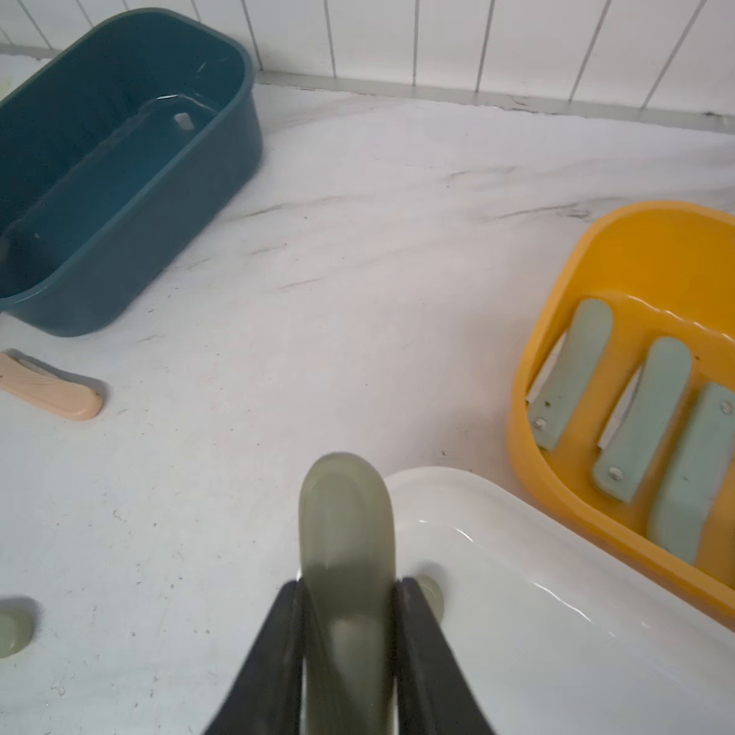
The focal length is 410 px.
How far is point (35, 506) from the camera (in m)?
0.26
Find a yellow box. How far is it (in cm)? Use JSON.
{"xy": [733, 254], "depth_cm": 21.0}
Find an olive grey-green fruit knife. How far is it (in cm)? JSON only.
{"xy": [346, 511], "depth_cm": 9.2}
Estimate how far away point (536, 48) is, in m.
0.32
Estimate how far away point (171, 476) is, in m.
0.26
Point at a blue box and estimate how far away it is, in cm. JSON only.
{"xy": [185, 218], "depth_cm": 29.2}
